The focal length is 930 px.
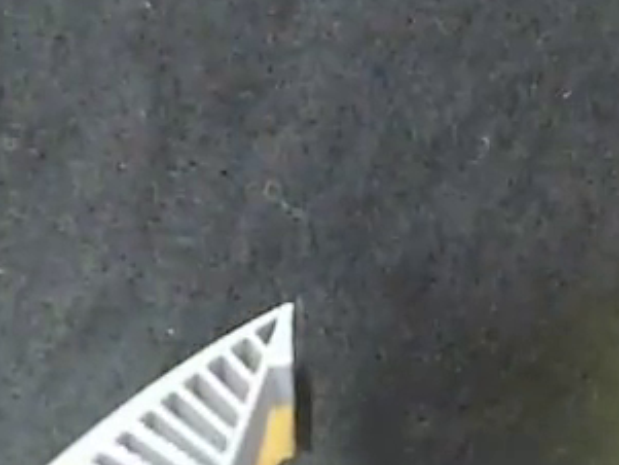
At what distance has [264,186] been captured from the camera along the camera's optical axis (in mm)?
146

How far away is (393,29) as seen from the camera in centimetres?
14.4

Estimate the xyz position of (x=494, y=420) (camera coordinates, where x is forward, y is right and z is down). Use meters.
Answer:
(0.141, 0.028, 0.029)

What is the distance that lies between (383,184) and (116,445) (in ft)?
0.20

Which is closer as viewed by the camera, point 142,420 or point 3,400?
point 142,420

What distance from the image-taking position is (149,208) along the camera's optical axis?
0.15 m

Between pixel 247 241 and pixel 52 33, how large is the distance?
46 millimetres

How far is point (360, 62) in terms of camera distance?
14.4 cm

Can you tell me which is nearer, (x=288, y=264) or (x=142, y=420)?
(x=142, y=420)

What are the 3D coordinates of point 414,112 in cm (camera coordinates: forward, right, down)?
(14.3, 1.6, -1.9)

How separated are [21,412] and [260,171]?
5.4 centimetres

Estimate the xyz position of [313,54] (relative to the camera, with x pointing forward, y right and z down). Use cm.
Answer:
(14.5, 0.1, -2.8)

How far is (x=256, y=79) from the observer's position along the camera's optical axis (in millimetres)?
147

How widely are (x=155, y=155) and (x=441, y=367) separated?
0.183ft

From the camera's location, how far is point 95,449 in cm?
10.1

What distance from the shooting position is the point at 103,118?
0.15 metres

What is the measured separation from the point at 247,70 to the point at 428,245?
0.130ft

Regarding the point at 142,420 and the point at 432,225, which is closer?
the point at 142,420

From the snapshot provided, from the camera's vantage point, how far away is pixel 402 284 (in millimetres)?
143

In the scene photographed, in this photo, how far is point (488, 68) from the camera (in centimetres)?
14.1
